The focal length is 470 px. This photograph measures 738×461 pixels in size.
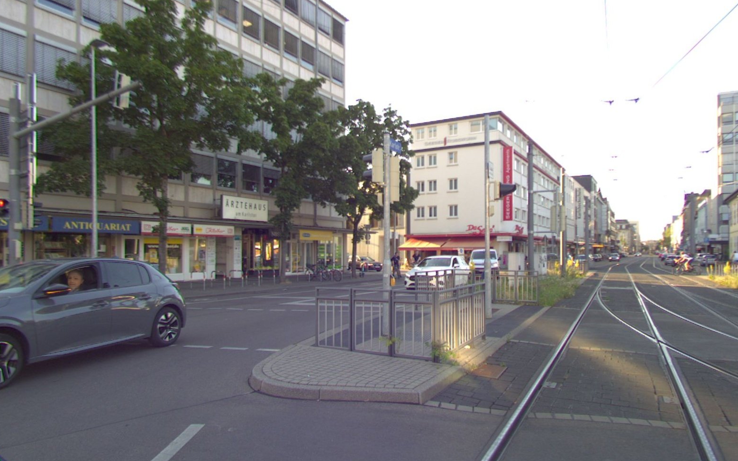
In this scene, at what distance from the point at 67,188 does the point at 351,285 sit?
14.7 m

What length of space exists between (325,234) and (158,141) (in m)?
14.8

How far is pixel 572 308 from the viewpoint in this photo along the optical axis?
13424 millimetres

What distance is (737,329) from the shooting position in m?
9.48

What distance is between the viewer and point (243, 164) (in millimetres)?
28582

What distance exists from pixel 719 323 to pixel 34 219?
18.8 m

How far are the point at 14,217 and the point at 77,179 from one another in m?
3.72

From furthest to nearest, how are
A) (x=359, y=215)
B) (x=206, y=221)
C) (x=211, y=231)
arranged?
1. (x=359, y=215)
2. (x=206, y=221)
3. (x=211, y=231)

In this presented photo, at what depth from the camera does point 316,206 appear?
28654 mm

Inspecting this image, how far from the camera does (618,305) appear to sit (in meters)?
14.3

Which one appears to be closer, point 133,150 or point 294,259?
point 133,150

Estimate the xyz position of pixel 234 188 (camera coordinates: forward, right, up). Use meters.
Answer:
(28.19, -7.91, 2.39)

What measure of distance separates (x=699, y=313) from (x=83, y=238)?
2466cm

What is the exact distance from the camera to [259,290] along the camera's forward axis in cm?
2291

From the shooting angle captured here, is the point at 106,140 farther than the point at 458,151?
No

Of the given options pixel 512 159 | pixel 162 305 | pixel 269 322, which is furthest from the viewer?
pixel 512 159

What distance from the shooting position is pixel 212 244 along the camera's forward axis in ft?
87.0

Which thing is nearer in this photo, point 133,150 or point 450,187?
point 133,150

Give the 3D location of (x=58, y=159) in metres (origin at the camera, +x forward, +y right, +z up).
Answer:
(19.48, -12.49, 2.75)

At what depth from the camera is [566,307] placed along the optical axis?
13.8 meters

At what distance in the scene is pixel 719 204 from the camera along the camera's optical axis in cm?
7749

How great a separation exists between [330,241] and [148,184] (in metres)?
15.2

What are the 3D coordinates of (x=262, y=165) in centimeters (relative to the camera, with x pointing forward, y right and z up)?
(3002, -667, 396)
